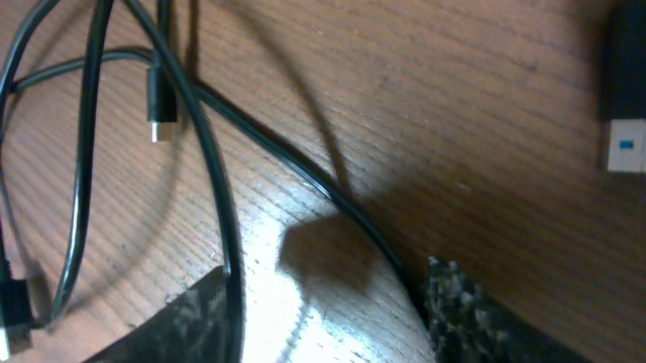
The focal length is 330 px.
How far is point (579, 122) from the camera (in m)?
0.084
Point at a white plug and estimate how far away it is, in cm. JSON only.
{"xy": [627, 145], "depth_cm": 8.1}
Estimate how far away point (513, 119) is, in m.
0.089
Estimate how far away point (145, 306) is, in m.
0.136
